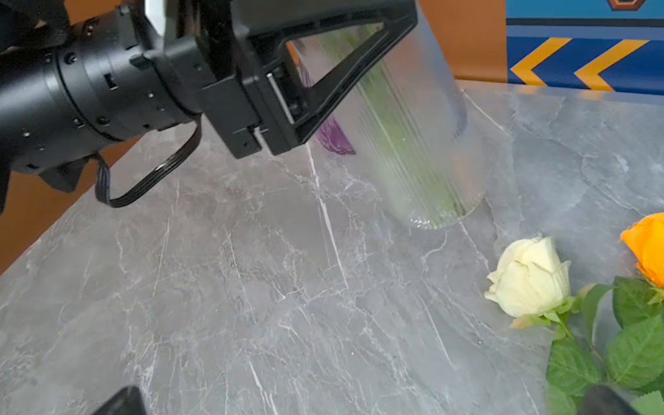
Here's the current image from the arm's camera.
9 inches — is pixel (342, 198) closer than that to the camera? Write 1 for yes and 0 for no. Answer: 0
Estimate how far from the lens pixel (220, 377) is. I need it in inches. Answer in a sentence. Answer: Pixel (220, 377) lies at roughly 17.6 inches from the camera.
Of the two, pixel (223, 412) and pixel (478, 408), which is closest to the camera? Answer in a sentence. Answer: Comparing how far pixel (223, 412) and pixel (478, 408) are from the camera, the nearer is pixel (478, 408).
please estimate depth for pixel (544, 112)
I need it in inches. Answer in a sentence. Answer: The distance from the camera to pixel (544, 112) is 20.6 inches.
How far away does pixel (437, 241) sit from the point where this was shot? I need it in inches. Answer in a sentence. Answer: The distance from the camera to pixel (437, 241) is 18.1 inches.
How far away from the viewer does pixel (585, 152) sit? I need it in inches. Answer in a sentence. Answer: Pixel (585, 152) has a depth from the camera of 18.3 inches.
